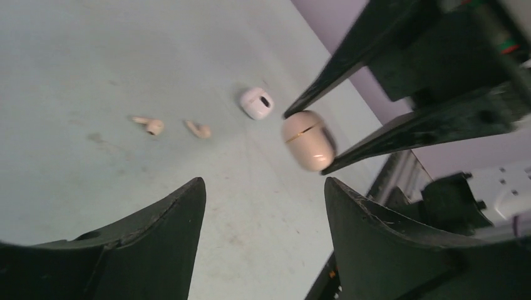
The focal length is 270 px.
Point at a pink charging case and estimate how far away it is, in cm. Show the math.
Position in the image: (307, 137)
Opposite edges: (294, 113), (324, 168)
Span in pixels = √((324 − 294)² + (168 − 113)²) = 63 px
Physical span ≈ 4.3 cm
Distance = focal length × physical span ÷ span in pixels = 270 × 4.3 ÷ 63 = 18.4 cm
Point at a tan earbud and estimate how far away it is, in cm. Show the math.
Position in the image: (200, 130)
Opposite edges: (187, 127), (210, 133)
Span in pixels = √((210 − 187)² + (133 − 127)²) = 24 px
Physical span ≈ 2.9 cm
Distance = focal length × physical span ÷ span in pixels = 270 × 2.9 ÷ 24 = 32.6 cm
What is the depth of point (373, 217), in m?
0.089
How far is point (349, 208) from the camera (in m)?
0.105
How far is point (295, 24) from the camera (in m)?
0.653
